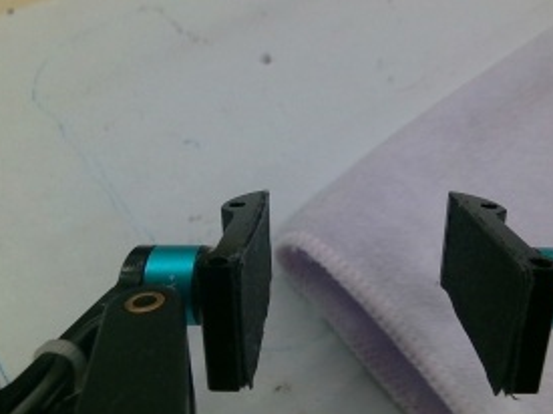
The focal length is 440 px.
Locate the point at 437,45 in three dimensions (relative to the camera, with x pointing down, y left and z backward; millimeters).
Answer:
(-82, -82, -214)

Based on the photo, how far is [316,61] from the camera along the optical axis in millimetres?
206

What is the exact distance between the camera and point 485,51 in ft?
0.697

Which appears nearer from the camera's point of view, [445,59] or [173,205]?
[173,205]

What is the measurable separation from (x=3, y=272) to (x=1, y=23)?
0.424 ft

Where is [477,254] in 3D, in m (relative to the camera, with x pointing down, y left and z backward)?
(0.010, -0.042, -0.087)

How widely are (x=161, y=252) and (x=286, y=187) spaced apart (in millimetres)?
89

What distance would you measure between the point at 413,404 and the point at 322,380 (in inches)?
1.13

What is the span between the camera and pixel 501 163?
178 millimetres

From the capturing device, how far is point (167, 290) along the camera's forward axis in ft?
0.241

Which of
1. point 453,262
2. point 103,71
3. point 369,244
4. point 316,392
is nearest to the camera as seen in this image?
point 453,262

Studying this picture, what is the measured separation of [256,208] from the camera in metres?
0.099

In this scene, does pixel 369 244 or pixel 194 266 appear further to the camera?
pixel 369 244

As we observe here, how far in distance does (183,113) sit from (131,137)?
23 millimetres

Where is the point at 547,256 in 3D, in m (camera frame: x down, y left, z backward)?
(0.009, -0.051, -0.077)

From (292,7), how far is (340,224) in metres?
0.129

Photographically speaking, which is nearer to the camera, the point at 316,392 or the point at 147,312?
the point at 147,312

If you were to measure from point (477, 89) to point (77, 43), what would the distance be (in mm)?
187

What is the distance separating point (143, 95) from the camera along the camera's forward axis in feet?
0.629

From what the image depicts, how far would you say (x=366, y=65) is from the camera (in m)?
0.205

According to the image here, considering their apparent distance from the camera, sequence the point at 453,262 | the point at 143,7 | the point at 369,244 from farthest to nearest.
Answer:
the point at 143,7 → the point at 369,244 → the point at 453,262

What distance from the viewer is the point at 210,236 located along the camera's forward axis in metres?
0.158

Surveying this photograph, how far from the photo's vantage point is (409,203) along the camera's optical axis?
0.167 meters
